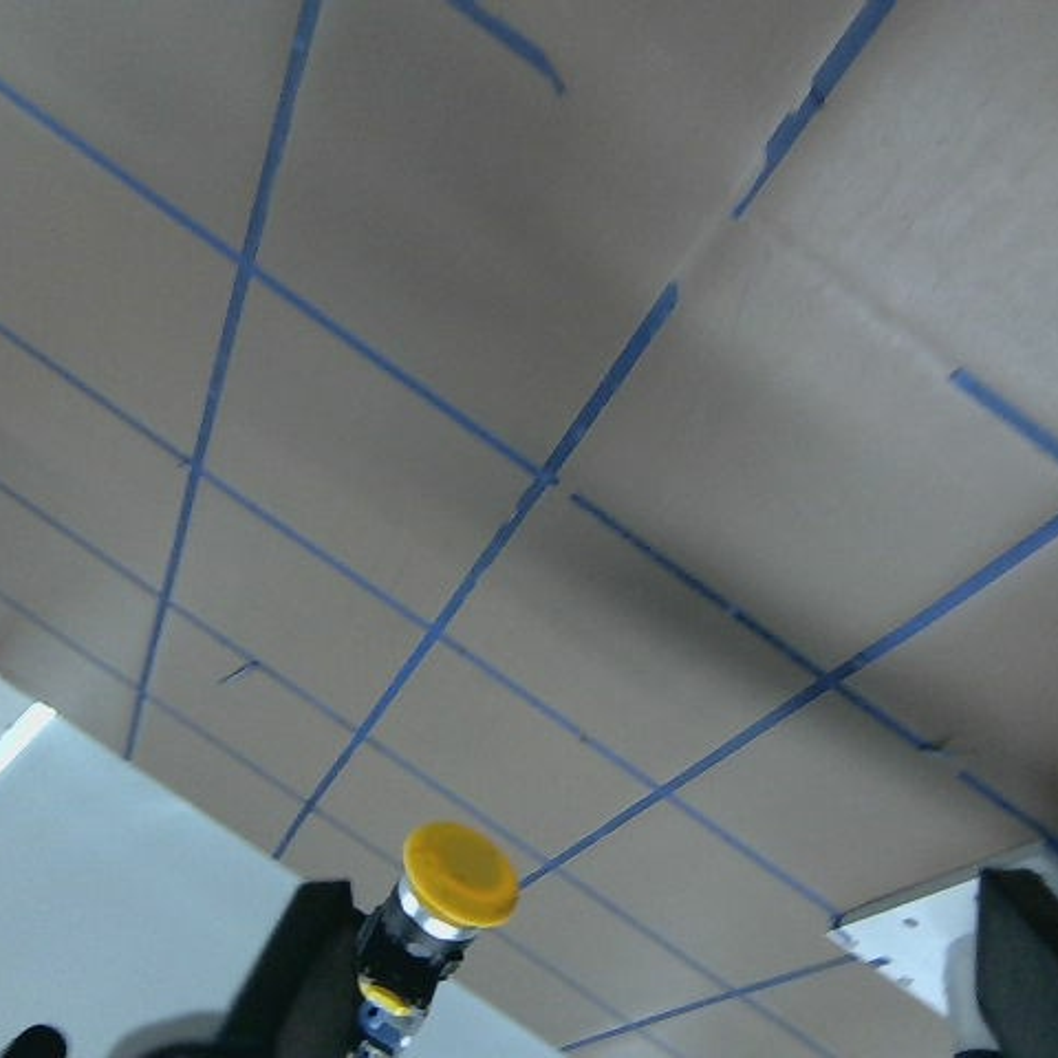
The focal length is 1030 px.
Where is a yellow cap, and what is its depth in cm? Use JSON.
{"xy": [459, 871], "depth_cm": 38.5}
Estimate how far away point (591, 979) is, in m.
1.215
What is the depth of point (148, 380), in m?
0.802
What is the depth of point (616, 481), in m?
0.665
